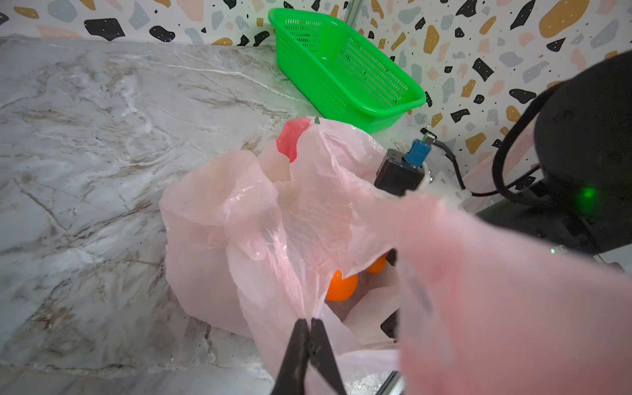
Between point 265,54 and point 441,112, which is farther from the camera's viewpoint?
point 441,112

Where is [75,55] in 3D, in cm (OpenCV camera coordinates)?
(-39.6, -23.7, 37.0)

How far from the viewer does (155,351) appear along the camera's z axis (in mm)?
210

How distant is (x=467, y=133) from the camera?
2.033 ft

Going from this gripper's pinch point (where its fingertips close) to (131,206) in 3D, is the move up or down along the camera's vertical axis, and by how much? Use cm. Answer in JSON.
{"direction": "up", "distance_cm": 5.0}

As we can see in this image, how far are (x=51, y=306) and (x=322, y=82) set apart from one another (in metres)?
0.492

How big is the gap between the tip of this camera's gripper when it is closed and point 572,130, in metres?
0.148

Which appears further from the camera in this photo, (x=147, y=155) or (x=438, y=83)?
(x=438, y=83)

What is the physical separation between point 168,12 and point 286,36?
25.6 cm

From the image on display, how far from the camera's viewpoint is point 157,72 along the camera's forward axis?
0.412 meters

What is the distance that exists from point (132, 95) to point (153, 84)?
0.045m

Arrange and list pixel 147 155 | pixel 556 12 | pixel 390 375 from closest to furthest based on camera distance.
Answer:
pixel 390 375
pixel 147 155
pixel 556 12

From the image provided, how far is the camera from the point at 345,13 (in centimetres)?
73.4

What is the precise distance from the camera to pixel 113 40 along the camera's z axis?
0.444m

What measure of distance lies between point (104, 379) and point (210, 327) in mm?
87

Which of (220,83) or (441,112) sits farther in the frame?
(441,112)

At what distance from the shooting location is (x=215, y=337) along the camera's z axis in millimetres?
231

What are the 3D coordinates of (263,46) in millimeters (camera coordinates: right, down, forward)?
(-141, -433, 641)

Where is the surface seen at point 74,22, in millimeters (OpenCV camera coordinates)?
(-432, -313, 403)

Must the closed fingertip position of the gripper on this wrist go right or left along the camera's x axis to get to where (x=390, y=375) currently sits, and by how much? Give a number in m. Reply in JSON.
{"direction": "right", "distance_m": 0.095}

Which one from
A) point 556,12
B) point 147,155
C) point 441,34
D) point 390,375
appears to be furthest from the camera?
point 441,34

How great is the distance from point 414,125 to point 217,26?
61.5cm

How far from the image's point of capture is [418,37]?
2.087 ft

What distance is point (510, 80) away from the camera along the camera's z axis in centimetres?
52.5

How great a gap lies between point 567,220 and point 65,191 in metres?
0.466

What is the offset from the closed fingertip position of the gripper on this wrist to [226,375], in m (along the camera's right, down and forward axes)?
(-0.084, 0.106, 0.122)

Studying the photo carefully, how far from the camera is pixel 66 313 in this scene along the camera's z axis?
203mm
